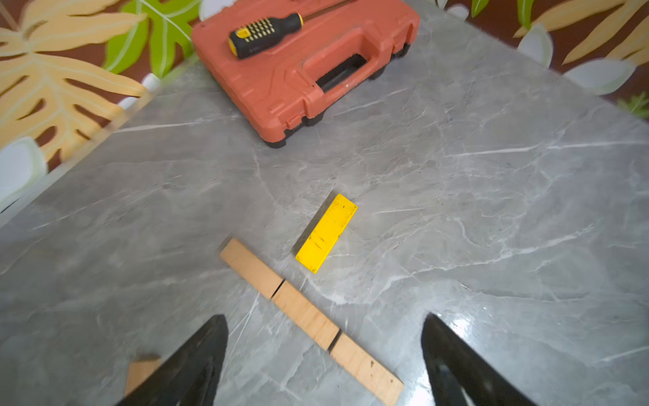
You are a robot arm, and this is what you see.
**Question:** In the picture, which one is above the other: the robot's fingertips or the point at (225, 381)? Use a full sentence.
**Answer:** The robot's fingertips appear above the point at (225, 381) in the picture.

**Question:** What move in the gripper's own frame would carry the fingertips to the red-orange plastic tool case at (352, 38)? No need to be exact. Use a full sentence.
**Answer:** In the end effector's own frame, reaching the red-orange plastic tool case at (352, 38) takes a move of 0.04 metres right, 0.13 metres up and 0.30 metres forward.

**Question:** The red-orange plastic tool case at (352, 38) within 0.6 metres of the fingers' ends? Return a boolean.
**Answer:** true

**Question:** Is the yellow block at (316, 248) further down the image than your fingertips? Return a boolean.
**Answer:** False.

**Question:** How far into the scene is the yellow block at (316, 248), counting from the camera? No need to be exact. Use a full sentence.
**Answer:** The yellow block at (316, 248) sits 0.26 metres from the camera.

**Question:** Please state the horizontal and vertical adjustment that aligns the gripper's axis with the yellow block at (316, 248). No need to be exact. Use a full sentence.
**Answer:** To line the gripper up with the yellow block at (316, 248) in its own frame, it should move 0.01 metres left and 0.08 metres down.

